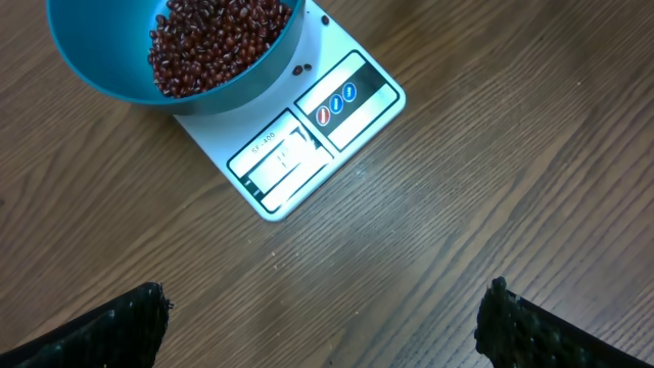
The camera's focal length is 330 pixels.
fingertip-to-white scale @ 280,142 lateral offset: 3.8 cm to the left
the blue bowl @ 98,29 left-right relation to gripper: left
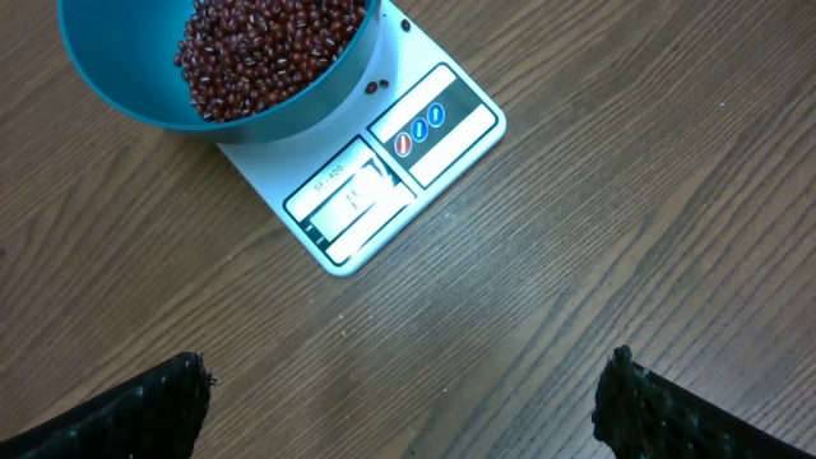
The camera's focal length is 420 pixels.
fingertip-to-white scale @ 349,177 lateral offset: 3.8 cm to the left
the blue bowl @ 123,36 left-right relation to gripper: left
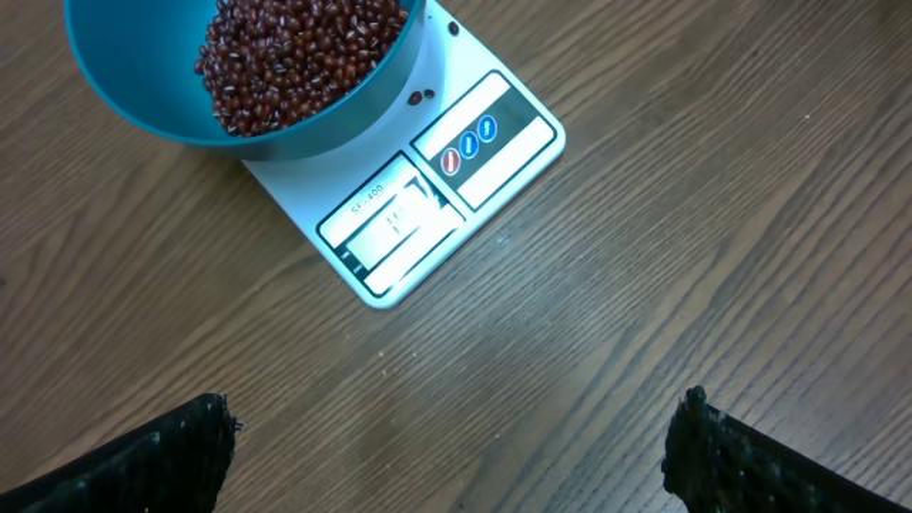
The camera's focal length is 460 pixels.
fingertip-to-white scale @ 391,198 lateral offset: 3.8 cm to the left
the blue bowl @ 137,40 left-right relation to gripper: left
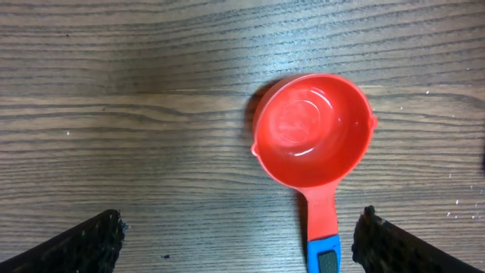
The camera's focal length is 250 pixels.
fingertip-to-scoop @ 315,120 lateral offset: 4.6 cm to the right
